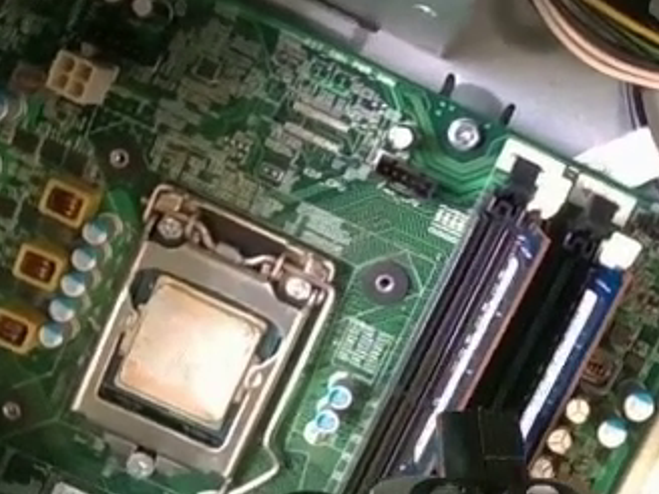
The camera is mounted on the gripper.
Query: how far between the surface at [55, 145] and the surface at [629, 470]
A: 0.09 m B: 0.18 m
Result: B
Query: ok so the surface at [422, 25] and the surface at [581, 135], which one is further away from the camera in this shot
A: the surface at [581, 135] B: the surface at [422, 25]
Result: A
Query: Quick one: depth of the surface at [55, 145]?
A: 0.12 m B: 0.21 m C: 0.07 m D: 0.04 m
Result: B
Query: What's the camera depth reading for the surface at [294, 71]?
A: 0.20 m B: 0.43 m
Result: A
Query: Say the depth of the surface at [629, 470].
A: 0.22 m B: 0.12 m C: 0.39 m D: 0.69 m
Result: A
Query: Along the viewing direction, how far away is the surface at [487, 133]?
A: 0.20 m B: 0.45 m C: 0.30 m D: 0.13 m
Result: A
